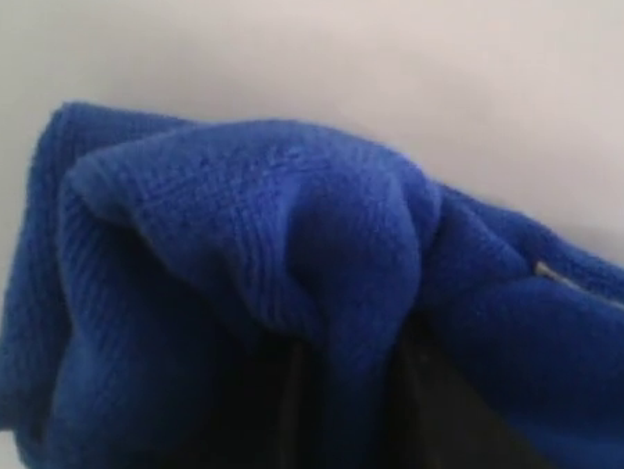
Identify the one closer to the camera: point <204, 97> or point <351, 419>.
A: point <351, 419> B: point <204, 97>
A
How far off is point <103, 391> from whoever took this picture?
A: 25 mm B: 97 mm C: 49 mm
B
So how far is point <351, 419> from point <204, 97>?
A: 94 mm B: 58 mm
B
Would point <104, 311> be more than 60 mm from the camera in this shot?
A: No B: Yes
B
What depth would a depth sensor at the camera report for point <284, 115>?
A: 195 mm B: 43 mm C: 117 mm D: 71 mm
C
